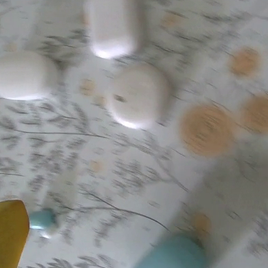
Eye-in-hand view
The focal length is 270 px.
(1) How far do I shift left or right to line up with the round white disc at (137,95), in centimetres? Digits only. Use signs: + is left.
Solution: 1.2
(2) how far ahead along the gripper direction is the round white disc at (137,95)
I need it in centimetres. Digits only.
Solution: 11.0
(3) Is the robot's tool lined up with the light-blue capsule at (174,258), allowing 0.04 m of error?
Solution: No
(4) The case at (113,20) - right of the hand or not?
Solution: No
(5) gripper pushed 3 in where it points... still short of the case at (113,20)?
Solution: Yes
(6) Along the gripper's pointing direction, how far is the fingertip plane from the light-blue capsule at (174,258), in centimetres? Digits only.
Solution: 4.4
